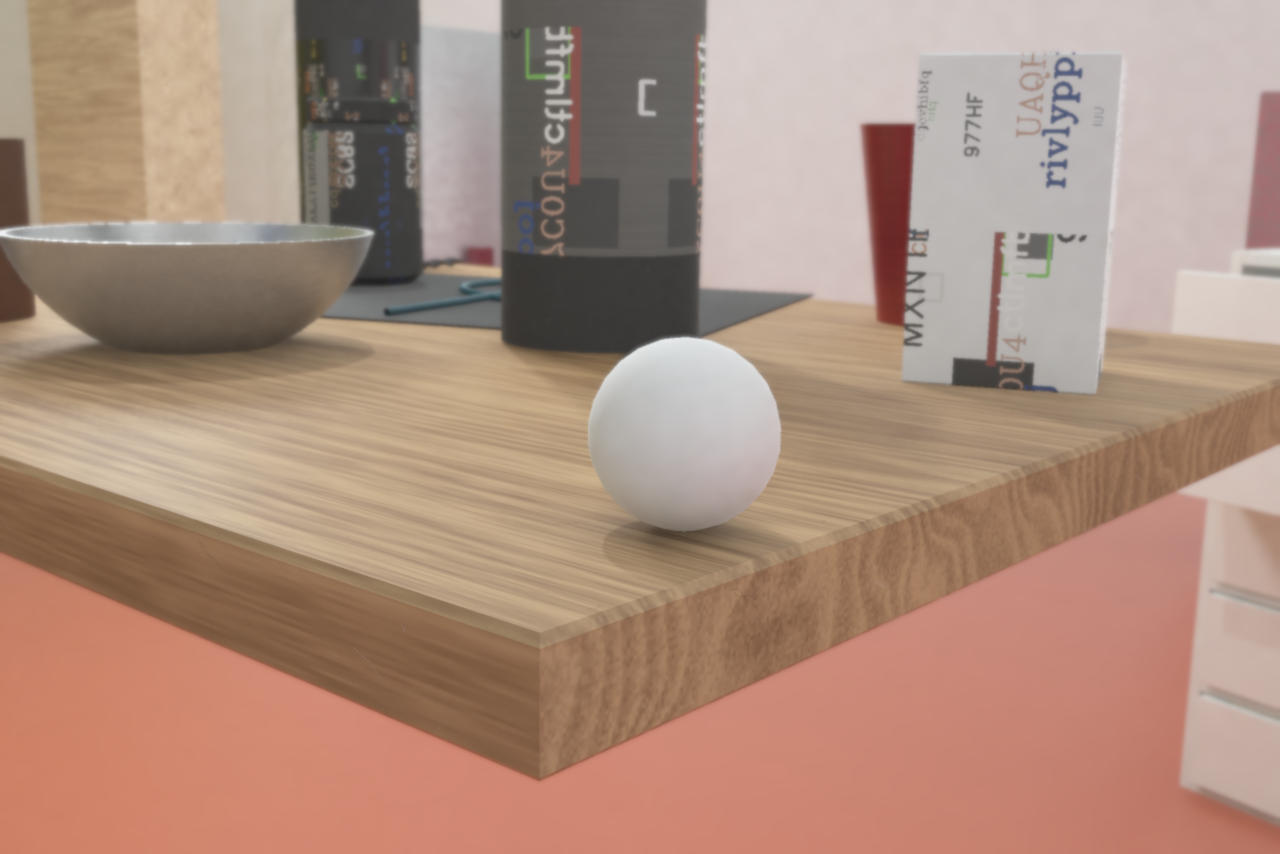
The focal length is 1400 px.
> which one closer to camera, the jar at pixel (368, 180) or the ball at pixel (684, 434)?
the ball
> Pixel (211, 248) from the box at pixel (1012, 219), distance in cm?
29.6 cm
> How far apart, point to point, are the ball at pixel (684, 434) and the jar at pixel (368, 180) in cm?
57.4 cm
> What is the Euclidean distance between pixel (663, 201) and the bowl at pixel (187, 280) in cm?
19.1 cm
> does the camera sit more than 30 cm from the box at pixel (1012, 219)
yes
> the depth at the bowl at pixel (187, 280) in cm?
53.1 cm
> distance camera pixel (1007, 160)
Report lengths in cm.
50.5 cm
